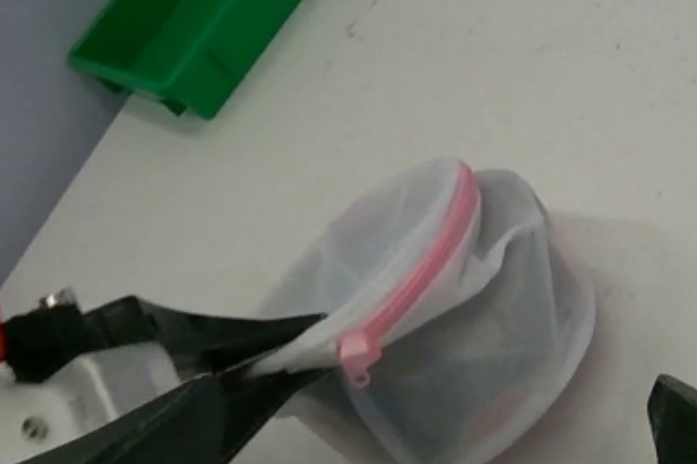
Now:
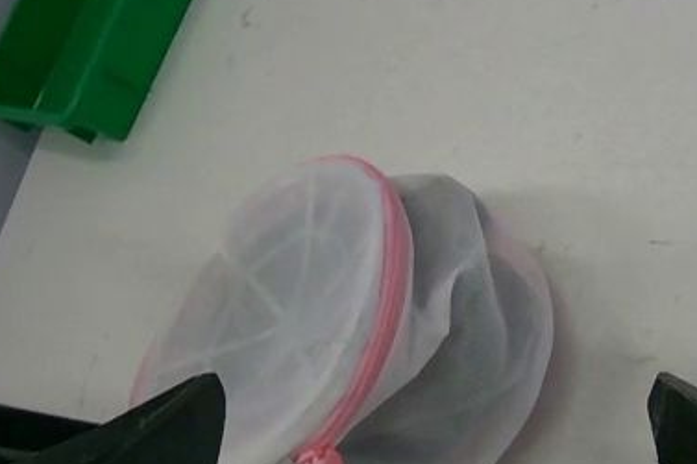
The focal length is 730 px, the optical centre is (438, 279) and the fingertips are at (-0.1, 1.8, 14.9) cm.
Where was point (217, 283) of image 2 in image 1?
[306, 262]
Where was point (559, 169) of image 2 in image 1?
[636, 220]
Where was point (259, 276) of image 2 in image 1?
[350, 261]
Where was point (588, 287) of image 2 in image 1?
[647, 334]
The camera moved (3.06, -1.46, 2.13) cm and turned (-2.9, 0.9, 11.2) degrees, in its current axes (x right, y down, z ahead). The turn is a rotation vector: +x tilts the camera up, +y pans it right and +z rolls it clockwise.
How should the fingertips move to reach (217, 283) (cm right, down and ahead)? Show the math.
Same point in image 1: (306, 262)
Lens distortion: small
With the camera's turn undone = (306, 262) rotated by (2.9, -0.9, -11.2) degrees = (290, 252)
Parallax in x = 290 - 217 = 73 px
Pixels from centre = 290 - 438 = -148 px
Depth = (focal length * move right - pixels from centre * move ahead) / parallax = (730 * 3.06 - (-148) * 2.13) / 73 = (2233.8 - (-315.24)) / 73 = 2549.04 / 73 = 34.9 cm
Right of the camera = (x - centre x) * depth / focal length = (217 - 438) * 34.9 / 730 = -10.6 cm
Down from the camera = (y - centre y) * depth / focal length = (283 - 279) * 34.9 / 730 = 0.2 cm
From the fingertips = (right, down, depth) - fingertips = (-10.6, 0.2, 34.9) - (-0.1, 1.8, 14.9) = (-10.5, -1.6, 20.0) cm
Between the fingers? no
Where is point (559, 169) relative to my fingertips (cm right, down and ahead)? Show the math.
Same point in image 1: (636, 220)
Lens distortion: small
With the camera's turn undone = (636, 220) rotated by (2.9, -0.9, -11.2) degrees = (606, 147)
Parallax in x = 606 - 559 = 47 px
Pixels from centre = 606 - 438 = 168 px
Depth = (focal length * move right - pixels from centre * move ahead) / parallax = (730 * 3.06 - 168 * 2.13) / 47 = (2233.8 - 357.84) / 47 = 1875.96 / 47 = 39.9 cm
Right of the camera = (x - centre x) * depth / focal length = (559 - 438) * 39.9 / 730 = 6.6 cm
Down from the camera = (y - centre y) * depth / focal length = (169 - 279) * 39.9 / 730 = -6.0 cm
From the fingertips = (right, down, depth) - fingertips = (6.6, -6.0, 39.9) - (-0.1, 1.8, 14.9) = (6.7, -7.8, 25.0) cm
Between the fingers? no
